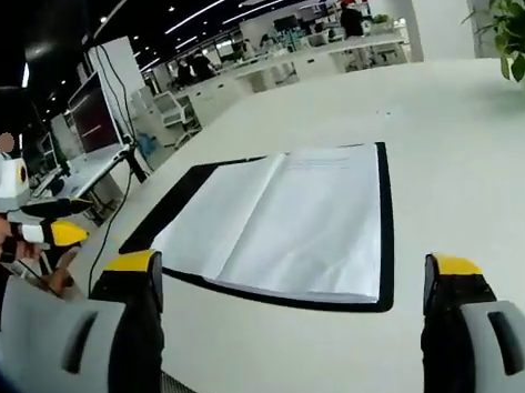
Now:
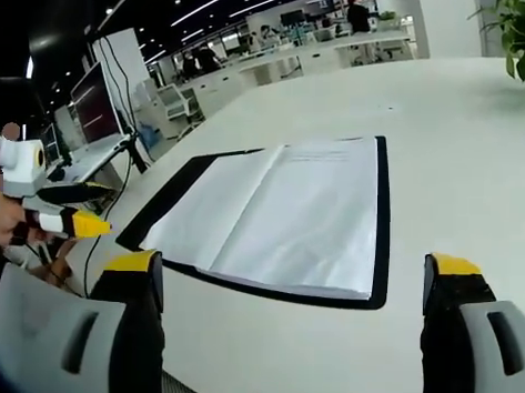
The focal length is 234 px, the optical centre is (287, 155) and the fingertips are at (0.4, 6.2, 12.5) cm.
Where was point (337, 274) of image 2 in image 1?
[345, 280]
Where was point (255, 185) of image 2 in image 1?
[259, 194]
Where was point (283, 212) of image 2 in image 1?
[288, 220]
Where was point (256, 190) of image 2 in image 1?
[260, 199]
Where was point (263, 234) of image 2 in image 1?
[269, 243]
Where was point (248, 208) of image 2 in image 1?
[252, 217]
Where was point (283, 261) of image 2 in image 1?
[291, 268]
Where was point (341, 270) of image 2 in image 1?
[348, 276]
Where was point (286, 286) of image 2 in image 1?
[295, 293]
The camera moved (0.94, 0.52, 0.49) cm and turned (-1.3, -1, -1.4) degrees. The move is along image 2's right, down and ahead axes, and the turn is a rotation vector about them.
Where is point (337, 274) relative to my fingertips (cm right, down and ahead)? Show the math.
Match in image 1: (345, 280)
Lens distortion: too large to triangulate
Depth by eye: about 19.5 cm
Right of the camera: about 4.7 cm
Down from the camera: about 11.1 cm
Offset = (right, down, depth) - fingertips = (4.7, 11.1, 19.5) - (0.4, 6.2, 12.5) = (4.3, 4.9, 7.0) cm
Between the fingers? no
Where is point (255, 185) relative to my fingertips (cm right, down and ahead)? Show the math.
Match in image 1: (259, 194)
Lens distortion: small
Corrected for the turn = (259, 194) rotated by (1.3, 1, 1.4) degrees = (262, 188)
Shift in x = 262 - 255 = 7 px, too small to triangulate
Depth by eye: about 38.2 cm
Right of the camera = (x - centre x) * depth / focal length = (255 - 287) * 38.2 / 234 = -5.2 cm
Down from the camera = (y - centre y) * depth / focal length = (185 - 155) * 38.2 / 234 = 4.9 cm
Offset = (right, down, depth) - fingertips = (-5.2, 4.9, 38.2) - (0.4, 6.2, 12.5) = (-5.6, -1.3, 25.7) cm
Between the fingers? no
